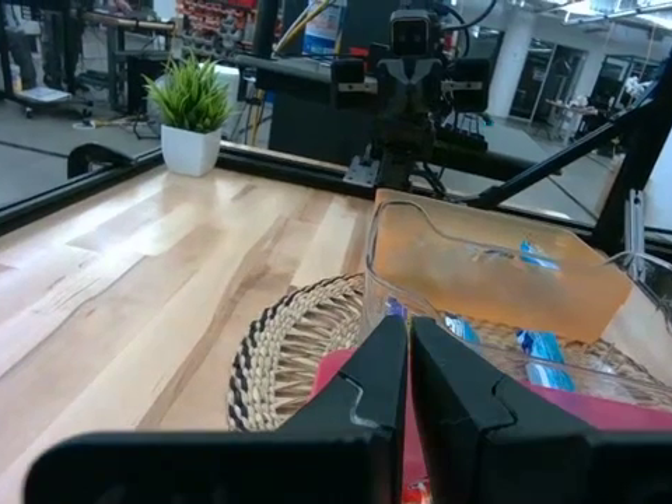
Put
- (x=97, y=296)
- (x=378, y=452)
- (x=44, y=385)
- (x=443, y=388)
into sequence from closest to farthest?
1. (x=378, y=452)
2. (x=443, y=388)
3. (x=44, y=385)
4. (x=97, y=296)

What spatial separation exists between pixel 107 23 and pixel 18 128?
1.25m

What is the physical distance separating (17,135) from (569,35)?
3.66 metres

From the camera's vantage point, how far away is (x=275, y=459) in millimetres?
35

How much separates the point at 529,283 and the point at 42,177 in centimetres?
236.4

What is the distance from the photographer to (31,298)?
388 millimetres

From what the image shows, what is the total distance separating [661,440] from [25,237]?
0.56m

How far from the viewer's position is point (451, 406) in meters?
0.07

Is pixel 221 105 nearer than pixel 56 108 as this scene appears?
Yes

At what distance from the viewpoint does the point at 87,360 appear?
340 millimetres

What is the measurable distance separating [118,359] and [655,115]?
74.2cm

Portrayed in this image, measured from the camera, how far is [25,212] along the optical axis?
52.3 centimetres

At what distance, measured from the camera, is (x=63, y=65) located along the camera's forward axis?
136.66 inches

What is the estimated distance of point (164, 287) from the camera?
16.90 inches

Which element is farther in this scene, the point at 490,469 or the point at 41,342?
the point at 41,342

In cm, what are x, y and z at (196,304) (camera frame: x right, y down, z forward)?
(-12.4, 4.7, 41.4)

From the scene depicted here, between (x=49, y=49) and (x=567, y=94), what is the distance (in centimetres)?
389.5

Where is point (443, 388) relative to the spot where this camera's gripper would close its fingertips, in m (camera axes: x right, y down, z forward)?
(0.000, 0.002, -0.035)

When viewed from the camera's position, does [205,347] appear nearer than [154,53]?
Yes

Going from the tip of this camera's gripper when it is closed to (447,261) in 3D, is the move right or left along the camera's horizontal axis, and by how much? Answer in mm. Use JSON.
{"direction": "right", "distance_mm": 86}

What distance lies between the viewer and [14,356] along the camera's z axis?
1.090ft

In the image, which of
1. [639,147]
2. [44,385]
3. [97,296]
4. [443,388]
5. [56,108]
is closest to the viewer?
[443,388]

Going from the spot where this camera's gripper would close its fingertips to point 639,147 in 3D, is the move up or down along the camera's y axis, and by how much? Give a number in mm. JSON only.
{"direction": "up", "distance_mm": 178}

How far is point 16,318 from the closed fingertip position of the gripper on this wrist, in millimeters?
371

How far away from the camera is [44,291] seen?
397 mm

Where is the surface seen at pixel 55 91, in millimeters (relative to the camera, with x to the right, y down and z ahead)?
(-1938, -1111, 3264)

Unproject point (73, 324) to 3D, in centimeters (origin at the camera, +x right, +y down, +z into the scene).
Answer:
(-20.6, 5.7, 36.9)
